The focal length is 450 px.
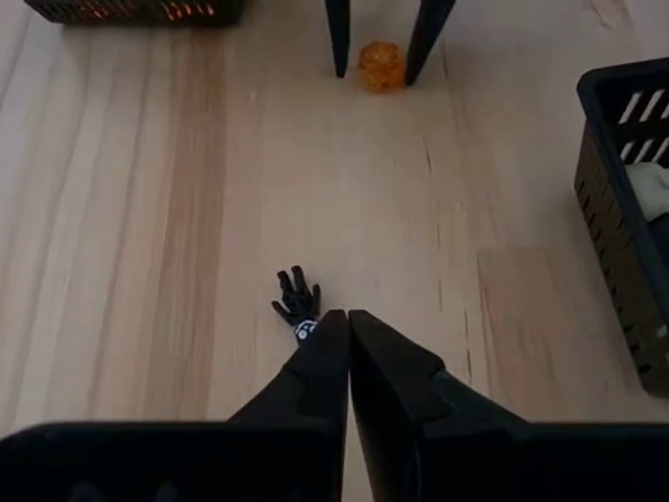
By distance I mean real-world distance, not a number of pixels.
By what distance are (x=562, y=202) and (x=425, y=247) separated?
6.0cm

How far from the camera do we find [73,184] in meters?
0.228

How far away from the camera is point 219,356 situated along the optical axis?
0.182 meters

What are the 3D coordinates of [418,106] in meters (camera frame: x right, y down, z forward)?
(0.040, -0.070, 0.220)

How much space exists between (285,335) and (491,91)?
0.150m

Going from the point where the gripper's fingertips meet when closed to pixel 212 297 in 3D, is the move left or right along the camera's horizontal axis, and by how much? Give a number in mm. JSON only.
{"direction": "left", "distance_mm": 58}

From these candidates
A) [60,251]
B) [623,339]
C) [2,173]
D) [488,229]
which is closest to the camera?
[623,339]

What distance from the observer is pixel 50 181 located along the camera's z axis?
23.1 centimetres

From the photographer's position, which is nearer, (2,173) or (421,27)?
(421,27)

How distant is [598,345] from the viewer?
0.167 m

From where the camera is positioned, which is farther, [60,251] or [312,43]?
[312,43]

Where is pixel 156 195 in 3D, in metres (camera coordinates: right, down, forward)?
(-0.087, -0.027, 0.218)

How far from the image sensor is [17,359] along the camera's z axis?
19.2 centimetres

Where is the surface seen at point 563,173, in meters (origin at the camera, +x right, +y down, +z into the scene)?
(0.098, -0.033, 0.196)

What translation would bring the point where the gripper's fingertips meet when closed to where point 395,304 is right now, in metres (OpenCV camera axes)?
(0.018, 0.001, 0.072)

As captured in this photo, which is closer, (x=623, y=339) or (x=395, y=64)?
(x=623, y=339)

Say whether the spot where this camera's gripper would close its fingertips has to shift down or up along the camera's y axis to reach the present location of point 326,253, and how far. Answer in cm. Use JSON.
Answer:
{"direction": "up", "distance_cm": 1.9}

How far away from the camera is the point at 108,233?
21.3 centimetres

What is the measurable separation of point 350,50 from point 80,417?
217 mm

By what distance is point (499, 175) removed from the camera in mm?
200

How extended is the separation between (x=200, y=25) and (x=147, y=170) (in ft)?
0.334

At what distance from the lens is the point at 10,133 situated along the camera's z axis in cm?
25.0

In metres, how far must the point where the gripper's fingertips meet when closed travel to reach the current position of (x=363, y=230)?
0.092

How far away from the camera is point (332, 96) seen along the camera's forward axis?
0.753ft

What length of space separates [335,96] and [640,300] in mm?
159

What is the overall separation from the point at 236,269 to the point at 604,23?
0.216m

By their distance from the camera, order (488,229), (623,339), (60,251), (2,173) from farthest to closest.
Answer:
(2,173) > (60,251) > (488,229) > (623,339)
